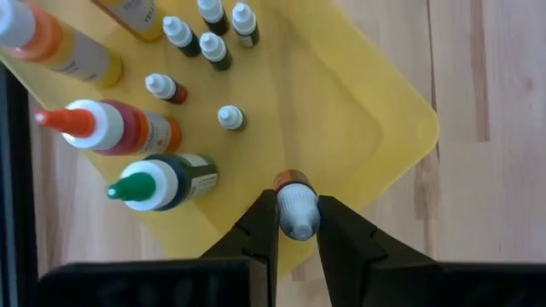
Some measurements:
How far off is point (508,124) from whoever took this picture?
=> 232 millimetres
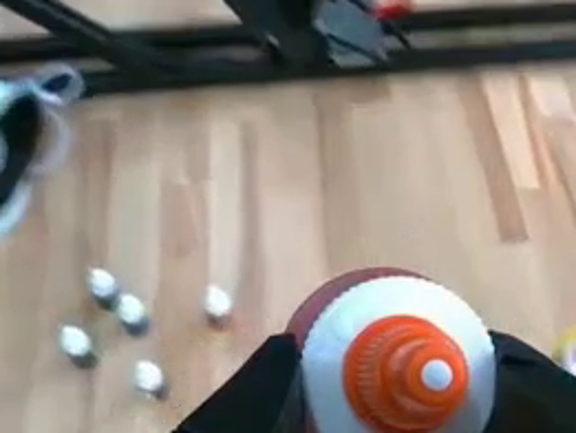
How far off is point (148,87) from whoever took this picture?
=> 708 millimetres
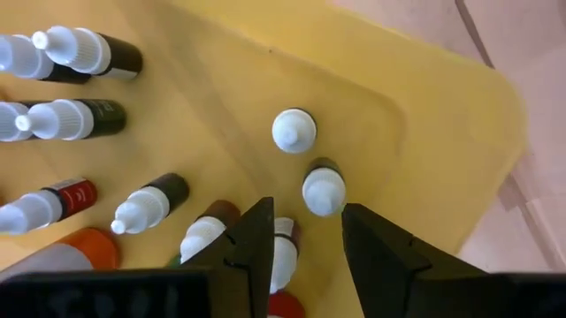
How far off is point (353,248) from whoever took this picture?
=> 90 millimetres
